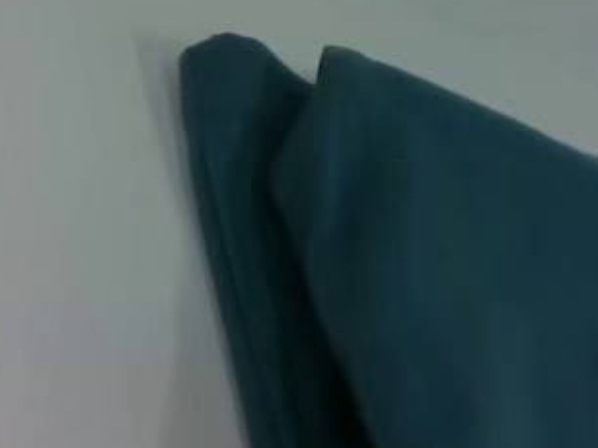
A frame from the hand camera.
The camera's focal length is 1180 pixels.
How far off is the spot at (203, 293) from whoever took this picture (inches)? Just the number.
10.1
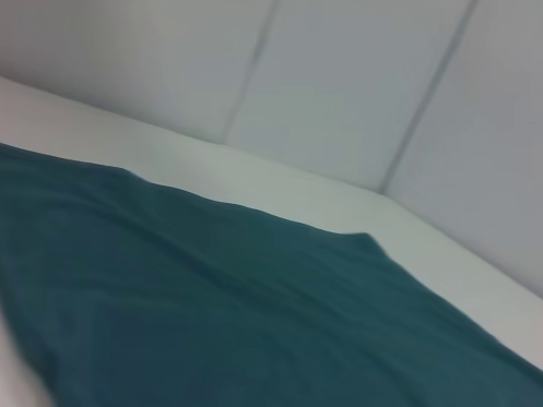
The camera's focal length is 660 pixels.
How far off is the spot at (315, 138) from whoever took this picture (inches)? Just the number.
47.9
